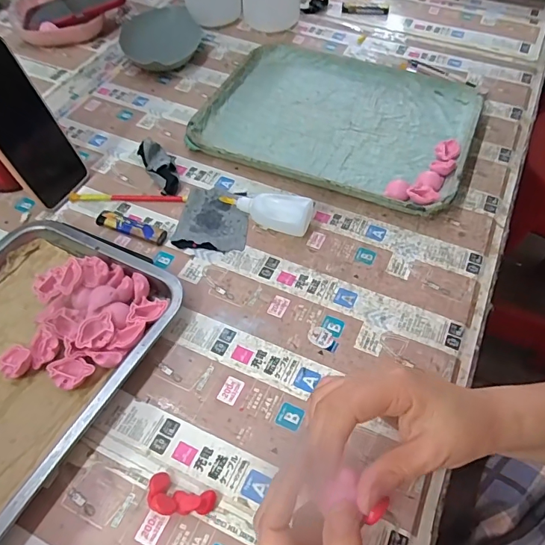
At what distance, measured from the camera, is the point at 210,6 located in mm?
744

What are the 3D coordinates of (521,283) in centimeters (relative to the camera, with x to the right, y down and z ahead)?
(73.0, 3.3, 127.2)

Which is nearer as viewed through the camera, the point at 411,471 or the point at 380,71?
the point at 411,471

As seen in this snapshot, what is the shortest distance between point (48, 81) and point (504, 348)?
3.706 feet

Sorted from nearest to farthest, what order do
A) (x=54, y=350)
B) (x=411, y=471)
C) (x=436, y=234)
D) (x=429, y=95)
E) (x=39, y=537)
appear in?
(x=411, y=471) < (x=39, y=537) < (x=54, y=350) < (x=436, y=234) < (x=429, y=95)

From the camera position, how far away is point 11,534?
1.006ft

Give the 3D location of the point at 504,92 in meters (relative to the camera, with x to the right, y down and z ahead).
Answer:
(0.331, -0.256, 0.631)

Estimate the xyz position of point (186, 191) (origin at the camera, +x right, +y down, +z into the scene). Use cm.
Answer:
(-10.2, -9.5, 52.4)

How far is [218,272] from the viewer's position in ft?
1.488

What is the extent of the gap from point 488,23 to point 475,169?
1.188 feet

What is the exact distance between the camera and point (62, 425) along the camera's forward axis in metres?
0.353

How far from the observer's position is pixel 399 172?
53.4 cm

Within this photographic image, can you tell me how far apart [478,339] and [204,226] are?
304 mm

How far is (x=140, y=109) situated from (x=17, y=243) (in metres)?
0.271

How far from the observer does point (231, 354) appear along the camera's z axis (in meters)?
0.394

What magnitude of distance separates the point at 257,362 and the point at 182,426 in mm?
84

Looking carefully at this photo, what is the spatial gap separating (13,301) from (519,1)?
38.41 inches

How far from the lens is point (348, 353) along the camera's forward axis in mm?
394

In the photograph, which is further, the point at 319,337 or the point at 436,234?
the point at 436,234

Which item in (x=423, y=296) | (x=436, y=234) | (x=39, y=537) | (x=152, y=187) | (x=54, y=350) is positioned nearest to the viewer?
(x=39, y=537)

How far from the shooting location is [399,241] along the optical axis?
475mm

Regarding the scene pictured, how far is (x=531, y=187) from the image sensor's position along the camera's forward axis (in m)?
0.846
